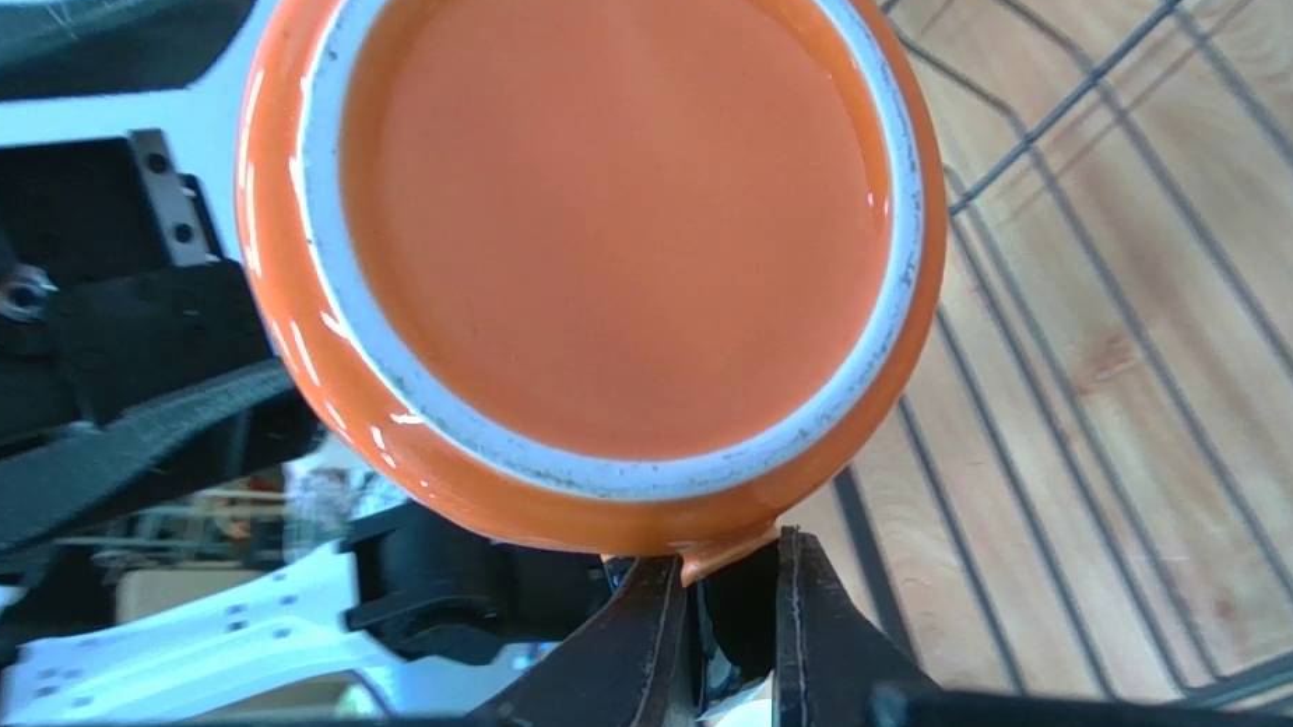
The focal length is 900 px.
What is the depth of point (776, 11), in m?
0.11
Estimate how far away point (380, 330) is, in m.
0.09
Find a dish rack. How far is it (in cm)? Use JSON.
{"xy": [1292, 278], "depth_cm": 26.8}
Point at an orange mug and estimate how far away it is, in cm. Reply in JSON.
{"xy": [596, 206], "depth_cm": 10.0}
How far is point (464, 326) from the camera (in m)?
0.09
